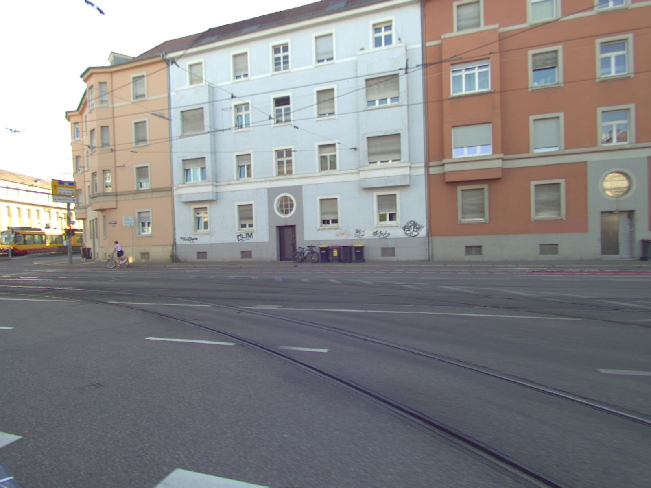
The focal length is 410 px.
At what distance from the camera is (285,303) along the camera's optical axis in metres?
9.44

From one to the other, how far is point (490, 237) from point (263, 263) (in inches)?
549

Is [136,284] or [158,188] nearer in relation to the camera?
[136,284]

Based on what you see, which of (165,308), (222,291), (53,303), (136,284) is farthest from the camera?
(136,284)

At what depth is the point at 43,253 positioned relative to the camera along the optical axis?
54747 millimetres

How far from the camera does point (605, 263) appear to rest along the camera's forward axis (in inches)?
815

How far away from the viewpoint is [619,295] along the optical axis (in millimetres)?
9699

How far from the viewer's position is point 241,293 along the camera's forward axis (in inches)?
449

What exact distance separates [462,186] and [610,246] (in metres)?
7.81

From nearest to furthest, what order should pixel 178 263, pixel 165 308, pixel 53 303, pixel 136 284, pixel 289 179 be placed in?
1. pixel 165 308
2. pixel 53 303
3. pixel 136 284
4. pixel 289 179
5. pixel 178 263

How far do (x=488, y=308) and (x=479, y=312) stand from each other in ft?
2.28

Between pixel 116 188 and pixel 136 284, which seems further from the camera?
pixel 116 188

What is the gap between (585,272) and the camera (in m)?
16.8

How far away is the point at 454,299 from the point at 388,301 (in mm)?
1521

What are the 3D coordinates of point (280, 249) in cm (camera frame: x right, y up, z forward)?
(-310, -38, 2729)

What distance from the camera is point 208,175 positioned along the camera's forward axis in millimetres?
27564

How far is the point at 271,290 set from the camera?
11.9 metres

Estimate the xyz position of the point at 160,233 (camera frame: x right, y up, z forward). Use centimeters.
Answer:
(-1244, 80, 2967)

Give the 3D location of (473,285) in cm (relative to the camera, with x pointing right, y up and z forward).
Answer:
(430, -117, 1228)

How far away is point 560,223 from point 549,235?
2.58 feet

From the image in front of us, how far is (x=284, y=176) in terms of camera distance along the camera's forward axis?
87.8 ft

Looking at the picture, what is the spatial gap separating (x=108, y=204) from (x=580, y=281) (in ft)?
101

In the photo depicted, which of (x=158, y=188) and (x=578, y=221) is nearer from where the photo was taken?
(x=578, y=221)
